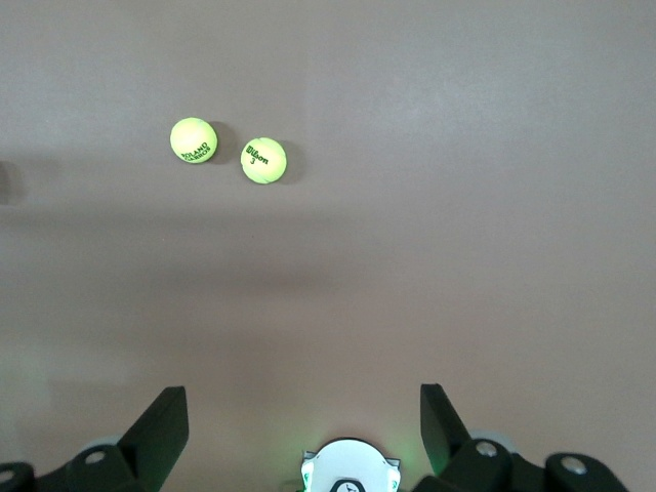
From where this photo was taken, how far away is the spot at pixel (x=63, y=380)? 78.1 centimetres
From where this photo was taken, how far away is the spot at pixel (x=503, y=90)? 58.9 centimetres
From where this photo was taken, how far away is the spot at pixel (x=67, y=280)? 72.6 centimetres
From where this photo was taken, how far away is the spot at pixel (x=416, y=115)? 60.8 centimetres
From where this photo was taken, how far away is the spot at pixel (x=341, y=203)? 65.0 centimetres
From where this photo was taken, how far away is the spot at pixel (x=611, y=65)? 56.9 centimetres
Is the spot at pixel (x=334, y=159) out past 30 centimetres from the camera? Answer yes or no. yes
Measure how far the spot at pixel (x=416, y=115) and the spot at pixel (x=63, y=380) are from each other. 83.1 centimetres
